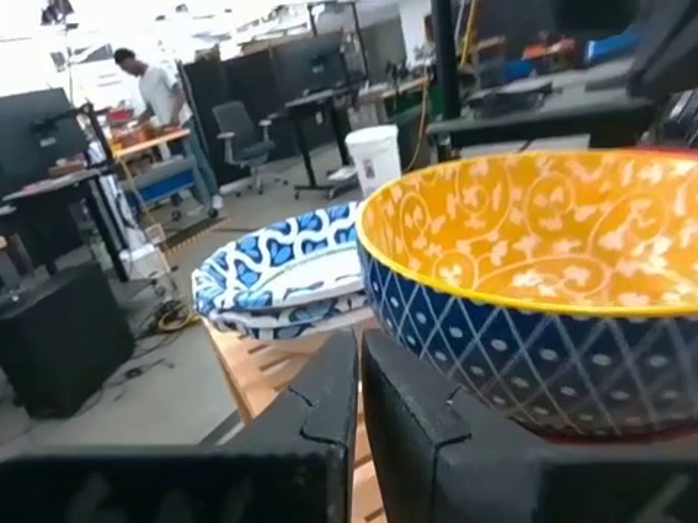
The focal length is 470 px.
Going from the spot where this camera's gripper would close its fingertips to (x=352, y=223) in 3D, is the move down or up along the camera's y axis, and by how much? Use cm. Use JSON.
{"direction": "up", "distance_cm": 5.2}

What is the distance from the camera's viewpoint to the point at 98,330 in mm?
2439

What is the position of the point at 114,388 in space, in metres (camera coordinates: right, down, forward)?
(-1.217, 0.659, 2.340)

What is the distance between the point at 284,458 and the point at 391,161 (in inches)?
144.64

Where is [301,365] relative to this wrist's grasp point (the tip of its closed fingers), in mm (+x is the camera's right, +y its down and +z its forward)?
(-33, 47, 192)

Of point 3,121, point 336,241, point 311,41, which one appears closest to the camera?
point 336,241

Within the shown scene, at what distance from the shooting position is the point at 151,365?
2.486 metres

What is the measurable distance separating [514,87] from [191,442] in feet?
5.534

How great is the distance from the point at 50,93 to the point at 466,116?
290.1 centimetres

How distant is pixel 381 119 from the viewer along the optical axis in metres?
4.824

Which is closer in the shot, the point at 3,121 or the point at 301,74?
the point at 3,121

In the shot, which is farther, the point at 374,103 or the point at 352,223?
the point at 374,103

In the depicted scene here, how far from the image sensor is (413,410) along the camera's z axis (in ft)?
0.221

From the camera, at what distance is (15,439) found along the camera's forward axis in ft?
6.824

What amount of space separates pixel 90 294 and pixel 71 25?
3.275 m

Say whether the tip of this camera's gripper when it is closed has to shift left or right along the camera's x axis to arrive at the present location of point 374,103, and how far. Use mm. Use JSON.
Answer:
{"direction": "right", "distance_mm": 243}

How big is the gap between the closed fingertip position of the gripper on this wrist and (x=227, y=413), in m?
2.045

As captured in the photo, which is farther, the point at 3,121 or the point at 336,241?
the point at 3,121

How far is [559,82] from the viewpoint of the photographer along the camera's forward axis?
1261 mm

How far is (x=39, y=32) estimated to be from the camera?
13.385 ft

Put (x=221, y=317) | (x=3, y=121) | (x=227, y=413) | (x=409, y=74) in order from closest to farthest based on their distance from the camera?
(x=221, y=317), (x=227, y=413), (x=3, y=121), (x=409, y=74)

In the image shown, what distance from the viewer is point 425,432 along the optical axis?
0.062 meters

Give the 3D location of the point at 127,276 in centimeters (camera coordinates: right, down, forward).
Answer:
(-168.5, 11.6, 345.3)

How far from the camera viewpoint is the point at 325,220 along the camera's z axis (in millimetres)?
395

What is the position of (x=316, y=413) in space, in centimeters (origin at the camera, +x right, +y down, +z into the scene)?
(-0.5, 2.1, 6.5)

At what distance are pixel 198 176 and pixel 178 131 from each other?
464mm

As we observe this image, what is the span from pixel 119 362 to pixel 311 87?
10.160ft
